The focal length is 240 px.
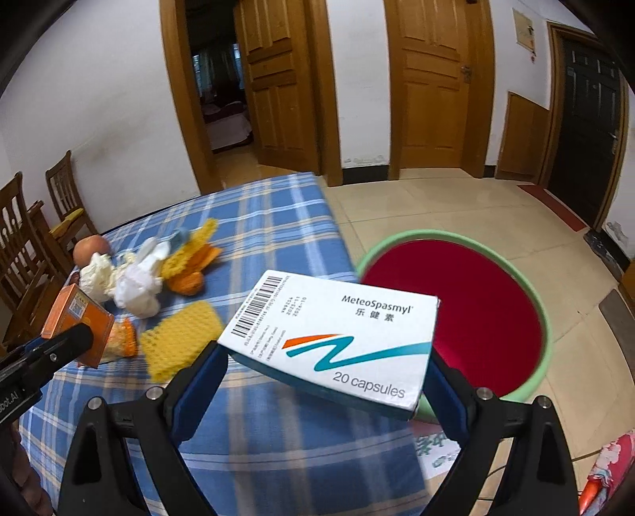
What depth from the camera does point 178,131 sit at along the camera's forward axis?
1.134 m

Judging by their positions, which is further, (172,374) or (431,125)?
(431,125)

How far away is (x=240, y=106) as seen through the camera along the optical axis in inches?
111.06

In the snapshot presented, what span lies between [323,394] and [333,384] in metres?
0.016

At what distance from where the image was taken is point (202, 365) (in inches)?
3.48

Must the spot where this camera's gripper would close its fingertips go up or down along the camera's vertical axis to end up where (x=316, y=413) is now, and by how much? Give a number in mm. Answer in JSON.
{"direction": "down", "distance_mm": 57}

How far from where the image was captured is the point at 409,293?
9.8cm

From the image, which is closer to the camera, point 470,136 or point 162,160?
point 162,160

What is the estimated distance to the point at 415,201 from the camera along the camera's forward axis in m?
1.427

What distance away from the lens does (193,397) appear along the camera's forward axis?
74mm

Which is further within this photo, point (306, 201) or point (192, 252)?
point (306, 201)

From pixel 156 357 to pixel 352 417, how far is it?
0.540ft

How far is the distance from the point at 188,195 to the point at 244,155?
1.339 m

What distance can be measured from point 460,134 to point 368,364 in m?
2.360

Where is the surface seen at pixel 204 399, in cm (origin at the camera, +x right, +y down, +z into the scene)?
(-4.6, 5.0, 8.3)

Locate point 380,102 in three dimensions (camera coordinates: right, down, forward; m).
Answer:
(0.396, -1.114, 1.237)

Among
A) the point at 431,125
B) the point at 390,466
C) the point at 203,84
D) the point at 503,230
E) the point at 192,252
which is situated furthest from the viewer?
the point at 203,84

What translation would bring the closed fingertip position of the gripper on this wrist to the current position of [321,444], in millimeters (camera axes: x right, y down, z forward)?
(1, 73, 2)

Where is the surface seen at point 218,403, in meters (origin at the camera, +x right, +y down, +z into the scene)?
(-0.076, 0.096, 0.155)

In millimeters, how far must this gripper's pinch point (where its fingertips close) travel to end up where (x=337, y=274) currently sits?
115

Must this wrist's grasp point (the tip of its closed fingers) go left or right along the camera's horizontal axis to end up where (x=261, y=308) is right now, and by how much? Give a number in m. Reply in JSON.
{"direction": "left", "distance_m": 0.028}

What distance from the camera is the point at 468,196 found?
4.774ft

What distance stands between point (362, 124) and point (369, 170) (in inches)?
13.66

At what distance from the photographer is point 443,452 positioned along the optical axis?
28.5 cm

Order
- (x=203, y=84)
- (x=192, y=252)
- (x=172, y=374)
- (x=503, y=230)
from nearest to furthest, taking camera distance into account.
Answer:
(x=172, y=374) → (x=192, y=252) → (x=503, y=230) → (x=203, y=84)

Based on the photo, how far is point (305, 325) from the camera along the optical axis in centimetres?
10.0

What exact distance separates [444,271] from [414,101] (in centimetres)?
178.5
